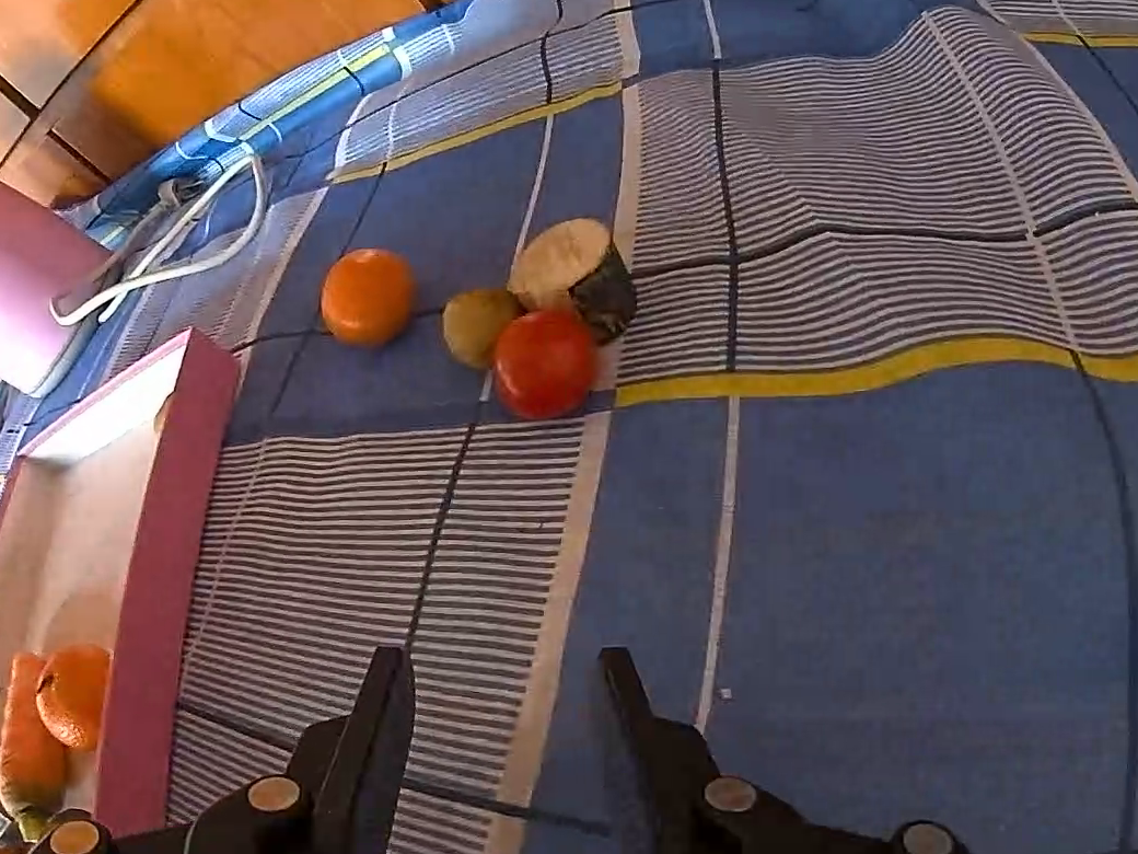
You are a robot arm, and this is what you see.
[INFO] depth of the carrot at (31,762): 200mm.
[INFO] the tomato at (547,357) span across: 28mm.
